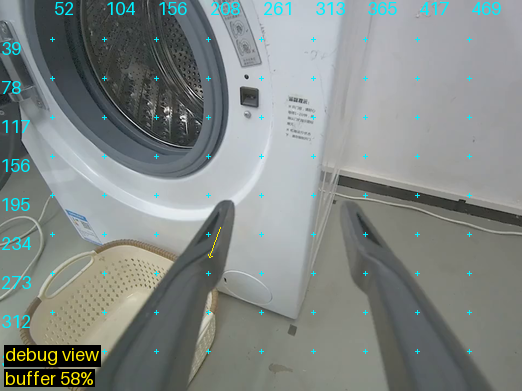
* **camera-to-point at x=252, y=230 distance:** 43 cm
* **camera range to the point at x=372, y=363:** 52 cm
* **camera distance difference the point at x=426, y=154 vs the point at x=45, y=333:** 27 cm
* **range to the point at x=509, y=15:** 52 cm
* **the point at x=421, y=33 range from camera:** 61 cm
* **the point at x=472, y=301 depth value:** 60 cm
